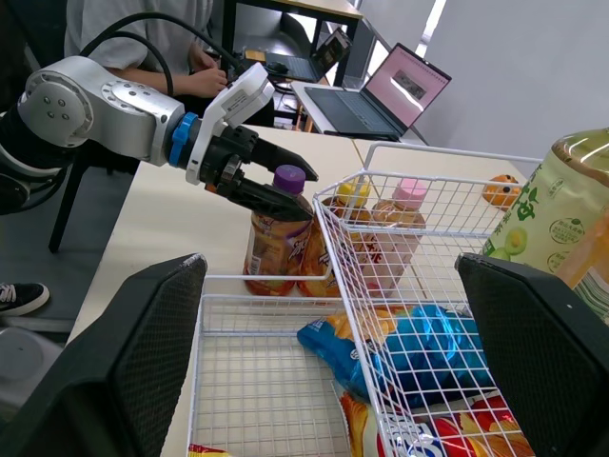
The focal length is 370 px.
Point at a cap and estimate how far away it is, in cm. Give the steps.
Position in the image: (290, 178)
Opposite edges: (274, 174), (303, 182)
Apparent size = sqrt((303 - 274)^2 + (182 - 174)^2) = 30 px
Actual size: about 2.7 cm
Distance = focal length * actual size / apparent size = 370 * 2.7 / 30 = 33.3 cm
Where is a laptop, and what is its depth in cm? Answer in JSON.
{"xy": [379, 111], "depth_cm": 115.8}
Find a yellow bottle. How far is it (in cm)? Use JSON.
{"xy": [584, 271], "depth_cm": 18.7}
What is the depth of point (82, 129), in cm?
30.1
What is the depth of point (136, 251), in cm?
42.3
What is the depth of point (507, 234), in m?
0.251
